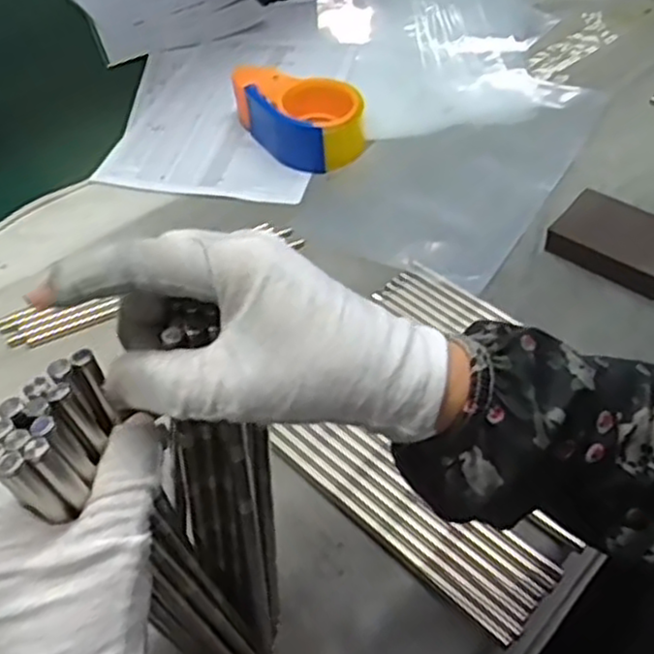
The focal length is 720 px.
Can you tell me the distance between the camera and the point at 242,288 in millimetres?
247

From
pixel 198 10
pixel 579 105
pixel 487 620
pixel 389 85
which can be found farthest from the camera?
pixel 198 10

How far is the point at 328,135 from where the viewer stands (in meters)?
0.70

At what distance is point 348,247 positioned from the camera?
2.037ft

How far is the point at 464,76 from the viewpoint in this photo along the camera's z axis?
2.578ft

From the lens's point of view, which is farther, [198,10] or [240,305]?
[198,10]

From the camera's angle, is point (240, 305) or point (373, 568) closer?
point (240, 305)

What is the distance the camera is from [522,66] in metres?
0.80

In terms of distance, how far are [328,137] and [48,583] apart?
53.6 centimetres

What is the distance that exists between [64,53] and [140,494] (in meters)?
0.81

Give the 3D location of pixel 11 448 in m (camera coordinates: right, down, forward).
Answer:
(-0.099, 0.037, 0.242)

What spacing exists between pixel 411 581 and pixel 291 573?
0.07m

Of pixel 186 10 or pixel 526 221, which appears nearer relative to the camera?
pixel 526 221

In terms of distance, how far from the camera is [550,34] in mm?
848

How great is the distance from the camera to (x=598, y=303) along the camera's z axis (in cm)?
55.3

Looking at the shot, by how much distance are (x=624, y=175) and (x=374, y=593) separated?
0.44m

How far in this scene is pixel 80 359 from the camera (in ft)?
0.86

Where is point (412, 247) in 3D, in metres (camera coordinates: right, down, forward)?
(0.074, -0.069, 0.613)

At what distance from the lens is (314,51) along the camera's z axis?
2.800 feet

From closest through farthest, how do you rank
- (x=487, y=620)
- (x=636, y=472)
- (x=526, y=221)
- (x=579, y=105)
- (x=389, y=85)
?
(x=636, y=472), (x=487, y=620), (x=526, y=221), (x=579, y=105), (x=389, y=85)

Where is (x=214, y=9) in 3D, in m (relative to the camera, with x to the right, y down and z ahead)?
(-0.156, -0.438, 0.957)

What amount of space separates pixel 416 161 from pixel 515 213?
11.2cm
